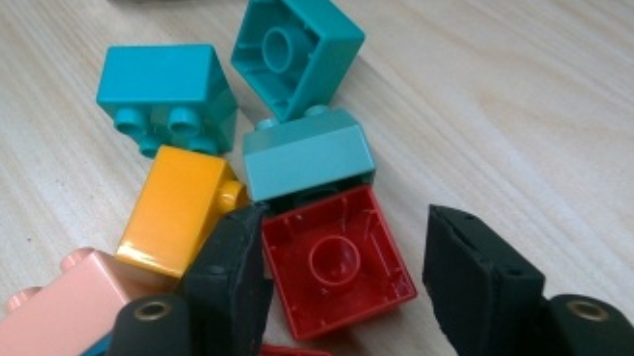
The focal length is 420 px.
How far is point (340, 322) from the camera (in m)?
0.10
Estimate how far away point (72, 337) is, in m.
0.09
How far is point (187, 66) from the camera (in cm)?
11.7
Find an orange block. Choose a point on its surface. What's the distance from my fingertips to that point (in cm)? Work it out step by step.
Where the fingertips would meet: at (342, 234), depth ≈ 11.2 cm
Orange block: at (191, 193), depth ≈ 10.5 cm
Forward = object depth - fingertip depth = 10.5 - 11.2 = -0.7 cm
Right of the fingertips ≈ -3.8 cm
Down from the fingertips ≈ -1.1 cm
Total distance = √(forward² + right² + down²) = √((-0.7)² + (-3.8)² + (-1.1)²) = 4.0 cm
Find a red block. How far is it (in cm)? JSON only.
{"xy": [342, 279], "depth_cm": 10.7}
